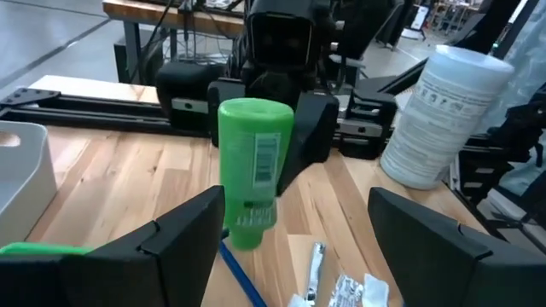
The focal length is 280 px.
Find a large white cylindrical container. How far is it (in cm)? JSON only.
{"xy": [465, 76], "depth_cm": 37.7}
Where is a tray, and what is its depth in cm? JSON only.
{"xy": [27, 208], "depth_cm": 27.2}
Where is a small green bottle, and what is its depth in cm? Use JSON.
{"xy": [254, 119], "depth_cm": 12.7}
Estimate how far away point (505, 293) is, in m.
0.052
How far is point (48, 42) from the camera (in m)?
2.847
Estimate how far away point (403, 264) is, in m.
0.085
